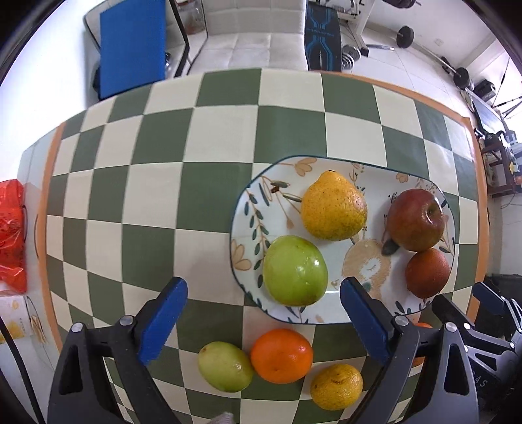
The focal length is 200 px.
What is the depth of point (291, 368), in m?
0.146
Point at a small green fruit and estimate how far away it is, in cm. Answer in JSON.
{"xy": [225, 367], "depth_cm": 14.8}
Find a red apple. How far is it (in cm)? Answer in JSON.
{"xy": [415, 219], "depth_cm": 13.8}
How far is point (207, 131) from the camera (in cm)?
20.6
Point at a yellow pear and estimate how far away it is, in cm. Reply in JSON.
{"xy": [333, 207], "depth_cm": 14.1}
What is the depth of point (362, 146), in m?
0.202
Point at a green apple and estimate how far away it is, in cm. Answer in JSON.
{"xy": [295, 271], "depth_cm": 14.1}
